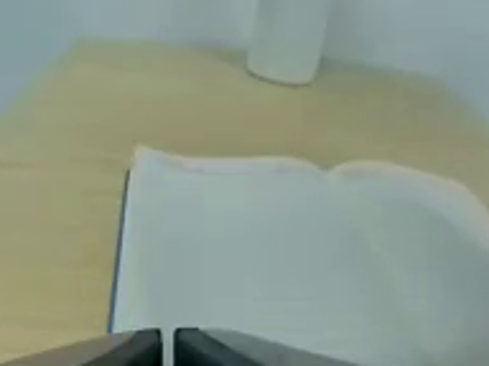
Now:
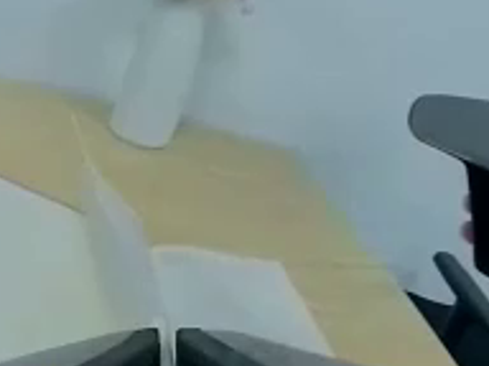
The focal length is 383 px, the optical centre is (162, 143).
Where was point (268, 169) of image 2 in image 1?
[422, 99]
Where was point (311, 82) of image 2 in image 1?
[452, 1]
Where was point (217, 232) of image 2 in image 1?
[392, 162]
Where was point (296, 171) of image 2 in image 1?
[451, 100]
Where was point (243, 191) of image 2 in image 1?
[404, 121]
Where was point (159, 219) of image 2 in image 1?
[326, 153]
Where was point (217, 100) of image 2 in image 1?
[353, 32]
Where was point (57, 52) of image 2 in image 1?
[176, 4]
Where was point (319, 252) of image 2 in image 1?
out of view
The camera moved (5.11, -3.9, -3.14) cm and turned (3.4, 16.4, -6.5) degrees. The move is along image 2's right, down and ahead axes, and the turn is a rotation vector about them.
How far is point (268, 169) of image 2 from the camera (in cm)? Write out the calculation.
In image 1: (422, 99)
Lens distortion: too large to triangulate
Depth ≈ 61.1 cm
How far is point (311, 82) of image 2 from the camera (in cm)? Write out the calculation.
In image 1: (452, 1)
Lens distortion: too large to triangulate
Depth ≈ 67.9 cm
